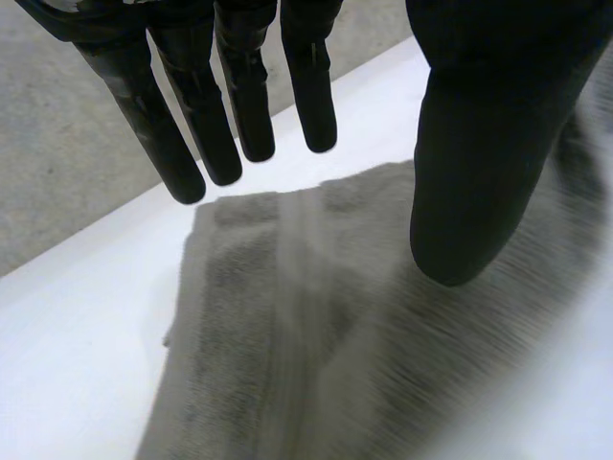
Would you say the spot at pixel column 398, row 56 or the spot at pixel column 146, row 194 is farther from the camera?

The spot at pixel column 398, row 56 lies farther out.

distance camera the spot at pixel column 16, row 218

The camera is 56.2 centimeters from the spot at pixel column 16, row 218.

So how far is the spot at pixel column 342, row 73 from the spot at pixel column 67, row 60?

They're about 51.4 centimeters apart.

